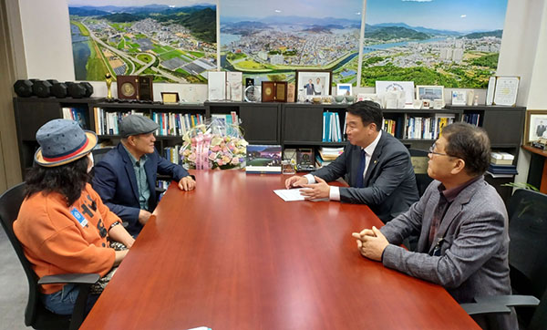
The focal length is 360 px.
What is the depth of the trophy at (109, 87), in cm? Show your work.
Opposite edges: (108, 72), (108, 98)
Actual size ≈ 27.6 cm
Apparent size = 98 - 72 = 26 px
Distance from the camera = focal length × actual size / apparent size = 360 × 27.6 / 26 = 382.2 cm
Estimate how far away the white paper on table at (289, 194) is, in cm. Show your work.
Opposite edges: (273, 191), (300, 189)
Actual size ≈ 17.0 cm
Apparent size = √((300 - 273)² + (191 - 189)²) = 27 px
Distance from the camera = focal length × actual size / apparent size = 360 × 17.0 / 27 = 226.7 cm
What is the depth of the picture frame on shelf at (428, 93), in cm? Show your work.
Opposite edges: (415, 93), (444, 94)
Actual size ≈ 32.1 cm
Apparent size = √((444 - 415)² + (94 - 93)²) = 29 px
Distance from the camera = focal length × actual size / apparent size = 360 × 32.1 / 29 = 398.5 cm
